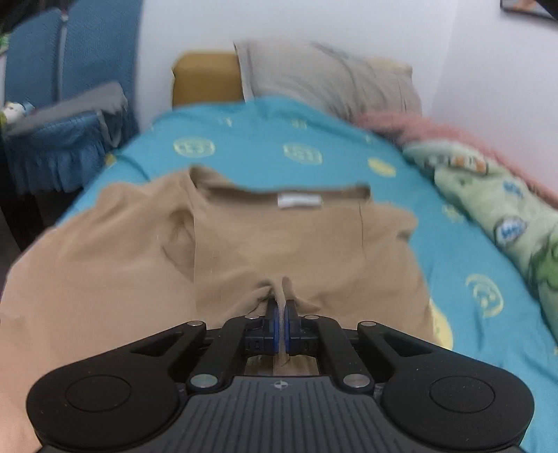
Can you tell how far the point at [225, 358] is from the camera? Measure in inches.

2.7 inches

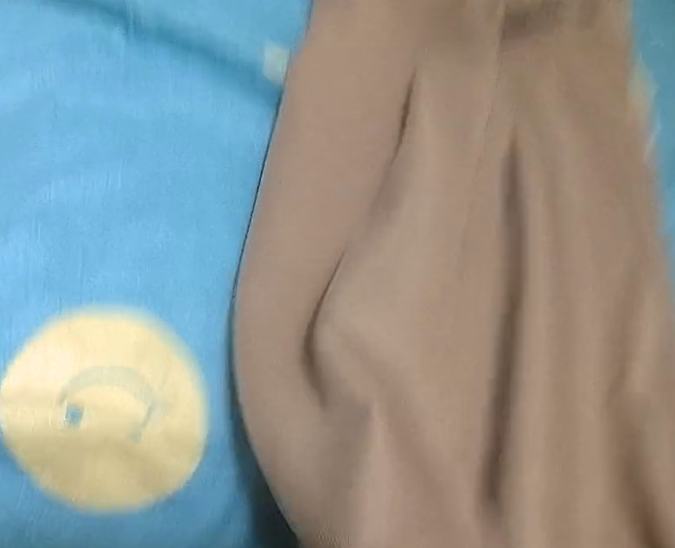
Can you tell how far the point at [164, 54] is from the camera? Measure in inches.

11.2 inches

